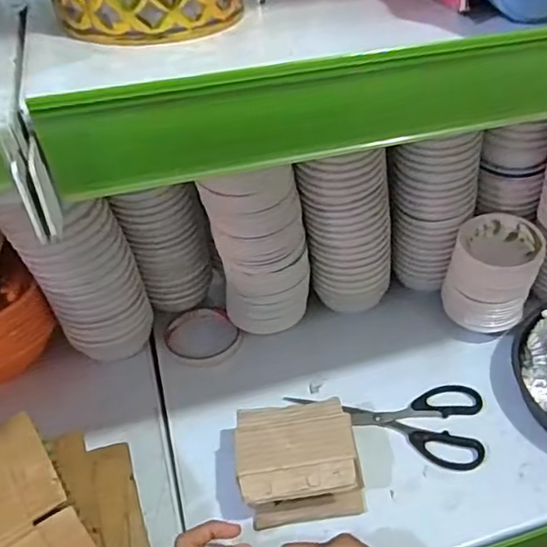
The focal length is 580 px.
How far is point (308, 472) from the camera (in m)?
0.48
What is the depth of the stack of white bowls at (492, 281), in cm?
63.9
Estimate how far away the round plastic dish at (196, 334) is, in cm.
65.1
